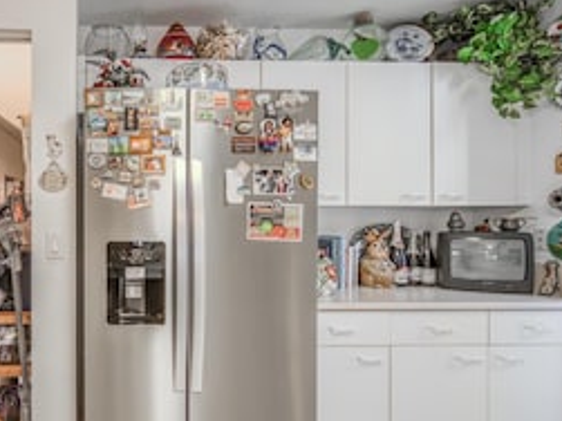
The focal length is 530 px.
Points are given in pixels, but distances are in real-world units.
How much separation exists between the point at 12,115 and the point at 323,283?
2.46 metres

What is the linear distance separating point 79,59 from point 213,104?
0.86m

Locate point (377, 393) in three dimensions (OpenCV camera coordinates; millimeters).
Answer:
(370, 792, 2504)

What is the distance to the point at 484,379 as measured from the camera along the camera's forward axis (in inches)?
104

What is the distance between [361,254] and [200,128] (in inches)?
56.8

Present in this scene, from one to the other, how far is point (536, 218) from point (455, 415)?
1.07m

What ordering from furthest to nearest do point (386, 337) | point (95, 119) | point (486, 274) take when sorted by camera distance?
point (486, 274) → point (386, 337) → point (95, 119)

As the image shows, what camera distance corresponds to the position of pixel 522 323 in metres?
2.71

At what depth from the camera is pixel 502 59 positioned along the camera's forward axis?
9.69 feet

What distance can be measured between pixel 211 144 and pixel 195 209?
0.84ft

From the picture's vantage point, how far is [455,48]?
3.09 metres

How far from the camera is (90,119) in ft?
6.12

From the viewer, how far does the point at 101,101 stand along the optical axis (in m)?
1.88

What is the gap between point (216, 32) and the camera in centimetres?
264

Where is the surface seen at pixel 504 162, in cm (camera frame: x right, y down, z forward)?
(104, -24, 308)

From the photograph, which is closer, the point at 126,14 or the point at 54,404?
the point at 54,404

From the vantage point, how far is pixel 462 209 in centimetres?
330

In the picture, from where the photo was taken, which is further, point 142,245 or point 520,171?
point 520,171

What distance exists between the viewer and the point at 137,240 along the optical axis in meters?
1.89

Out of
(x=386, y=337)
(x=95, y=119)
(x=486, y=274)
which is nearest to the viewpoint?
(x=95, y=119)

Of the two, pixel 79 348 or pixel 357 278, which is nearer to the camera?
pixel 79 348

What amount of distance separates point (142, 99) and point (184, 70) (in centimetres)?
69

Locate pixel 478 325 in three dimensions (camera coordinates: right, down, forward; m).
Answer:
(0.79, 0.50, 2.64)
